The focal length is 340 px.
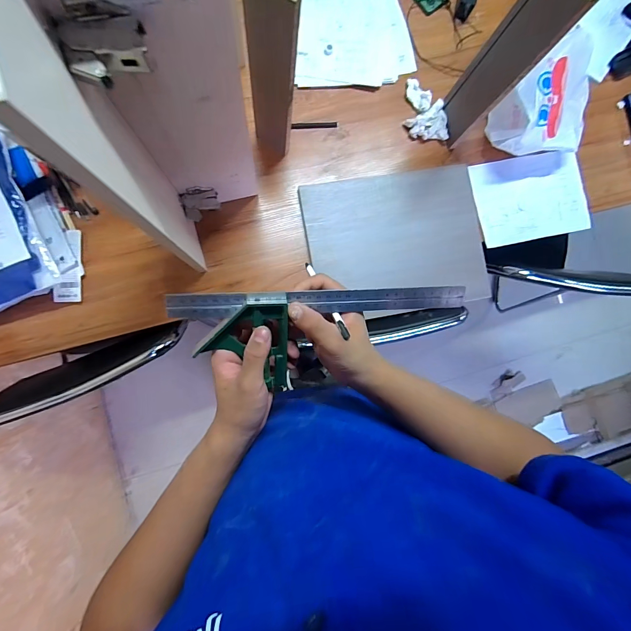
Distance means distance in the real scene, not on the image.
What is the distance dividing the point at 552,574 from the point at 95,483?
1.392 metres

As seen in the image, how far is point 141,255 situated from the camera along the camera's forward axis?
74.3cm

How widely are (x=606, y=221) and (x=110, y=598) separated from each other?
1.984 meters

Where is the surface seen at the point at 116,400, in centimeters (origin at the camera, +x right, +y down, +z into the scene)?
(-78.7, 33.7, 135.2)

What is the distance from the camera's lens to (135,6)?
0.309 meters

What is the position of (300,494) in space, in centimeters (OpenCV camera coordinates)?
(-1.2, 14.6, 27.8)

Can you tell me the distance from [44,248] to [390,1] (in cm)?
94.8

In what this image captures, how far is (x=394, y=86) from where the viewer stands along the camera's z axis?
82.8 centimetres

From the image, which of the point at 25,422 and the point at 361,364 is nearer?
the point at 361,364

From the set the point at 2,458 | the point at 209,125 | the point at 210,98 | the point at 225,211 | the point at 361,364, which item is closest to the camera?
the point at 361,364

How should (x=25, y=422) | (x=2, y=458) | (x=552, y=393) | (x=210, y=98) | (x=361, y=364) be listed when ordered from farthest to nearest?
(x=552, y=393)
(x=25, y=422)
(x=2, y=458)
(x=210, y=98)
(x=361, y=364)

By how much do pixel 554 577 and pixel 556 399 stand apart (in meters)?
1.699

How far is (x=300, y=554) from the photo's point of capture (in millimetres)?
223

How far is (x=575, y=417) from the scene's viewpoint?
1.664 meters

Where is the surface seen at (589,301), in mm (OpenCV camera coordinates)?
(1260, -63, 1578)

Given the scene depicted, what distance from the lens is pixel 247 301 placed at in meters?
0.328

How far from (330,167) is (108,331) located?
2.075ft

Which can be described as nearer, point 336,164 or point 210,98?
point 210,98

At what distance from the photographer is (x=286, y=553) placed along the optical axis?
0.750 feet

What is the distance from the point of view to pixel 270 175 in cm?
79.7

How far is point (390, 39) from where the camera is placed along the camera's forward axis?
2.699 feet

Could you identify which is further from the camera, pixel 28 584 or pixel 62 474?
pixel 62 474

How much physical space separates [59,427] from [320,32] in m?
1.337
